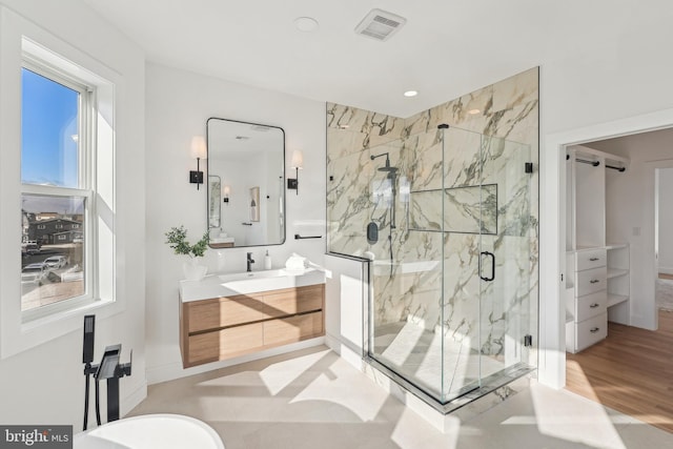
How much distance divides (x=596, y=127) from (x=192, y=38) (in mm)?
3095

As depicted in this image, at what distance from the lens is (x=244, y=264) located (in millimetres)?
3258

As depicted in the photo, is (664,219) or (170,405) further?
(664,219)

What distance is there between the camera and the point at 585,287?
360cm

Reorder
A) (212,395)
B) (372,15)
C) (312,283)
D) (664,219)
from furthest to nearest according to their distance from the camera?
1. (664,219)
2. (312,283)
3. (212,395)
4. (372,15)

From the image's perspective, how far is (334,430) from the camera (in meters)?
2.20

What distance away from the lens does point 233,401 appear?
100 inches

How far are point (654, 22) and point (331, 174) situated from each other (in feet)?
9.10

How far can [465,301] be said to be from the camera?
9.12 ft

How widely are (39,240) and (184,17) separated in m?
1.68

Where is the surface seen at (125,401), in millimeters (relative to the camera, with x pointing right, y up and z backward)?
(-1542, -1292, -2396)

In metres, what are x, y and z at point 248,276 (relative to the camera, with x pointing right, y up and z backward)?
(-0.83, -0.49, -3.11)

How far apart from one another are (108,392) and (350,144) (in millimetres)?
3246

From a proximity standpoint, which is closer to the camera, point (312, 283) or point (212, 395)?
point (212, 395)

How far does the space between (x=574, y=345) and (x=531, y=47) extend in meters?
2.98

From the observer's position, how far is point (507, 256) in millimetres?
2916

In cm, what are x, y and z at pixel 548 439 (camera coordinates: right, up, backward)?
(136, -137, -210)

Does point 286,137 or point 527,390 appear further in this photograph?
point 286,137

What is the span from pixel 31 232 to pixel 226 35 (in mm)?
1800

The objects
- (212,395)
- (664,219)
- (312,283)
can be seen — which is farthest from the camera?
(664,219)

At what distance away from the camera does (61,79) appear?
2.11 metres

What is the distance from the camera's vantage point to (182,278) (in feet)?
9.59

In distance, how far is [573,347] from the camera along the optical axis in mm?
3471
